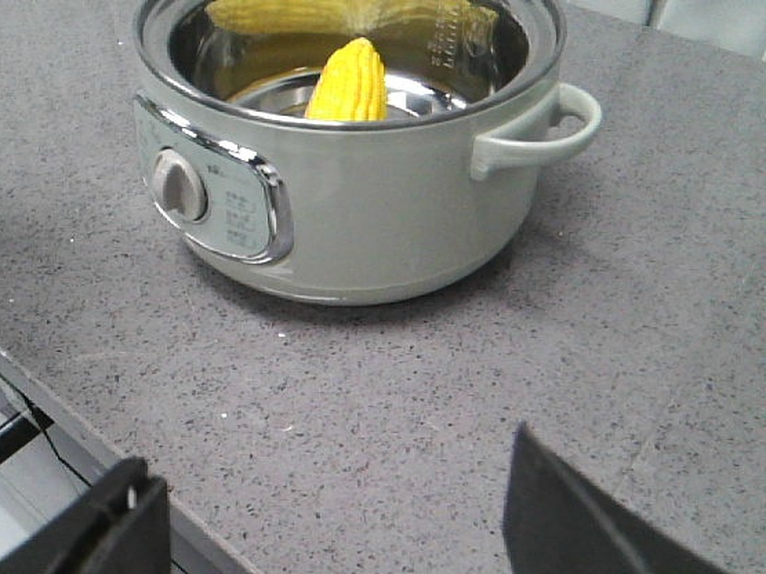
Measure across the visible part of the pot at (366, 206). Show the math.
Real span: about 22.8 cm
Edges: (141, 153), (578, 153)
Span in the image = 578 - 141 = 437 px
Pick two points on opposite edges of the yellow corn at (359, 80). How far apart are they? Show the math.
Real span: about 4.3 cm
Edges: (318, 80), (385, 80)
Span in the image = 385 - 318 = 67 px
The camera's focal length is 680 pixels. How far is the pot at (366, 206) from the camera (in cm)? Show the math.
Distance from the camera = focal length * real span / span in the image = 680 * 22.8 / 437 = 35.5 cm
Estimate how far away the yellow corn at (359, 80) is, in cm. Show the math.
Distance from the camera = focal length * real span / span in the image = 680 * 4.3 / 67 = 43.6 cm
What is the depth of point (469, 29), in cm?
43.8
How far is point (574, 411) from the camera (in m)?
0.361
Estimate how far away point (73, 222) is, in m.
0.472
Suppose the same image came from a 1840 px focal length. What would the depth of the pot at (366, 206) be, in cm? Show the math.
Distance from the camera = focal length * real span / span in the image = 1840 * 22.8 / 437 = 96.0 cm
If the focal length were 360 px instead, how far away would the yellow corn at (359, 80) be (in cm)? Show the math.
Distance from the camera = focal length * real span / span in the image = 360 * 4.3 / 67 = 23.1 cm
